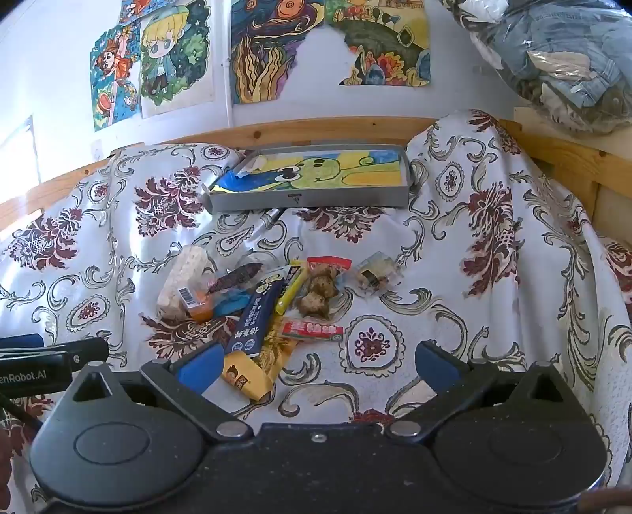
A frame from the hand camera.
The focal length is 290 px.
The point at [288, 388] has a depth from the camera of 24.1 centimetres.
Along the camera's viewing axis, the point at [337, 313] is 31.4 centimetres out.
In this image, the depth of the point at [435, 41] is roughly 53.6 centimetres.
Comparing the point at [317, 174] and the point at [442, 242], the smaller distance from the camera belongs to the point at [442, 242].
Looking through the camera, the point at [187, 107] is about 68.0 centimetres away.
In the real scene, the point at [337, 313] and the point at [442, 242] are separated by 17.7 centimetres, point to point.
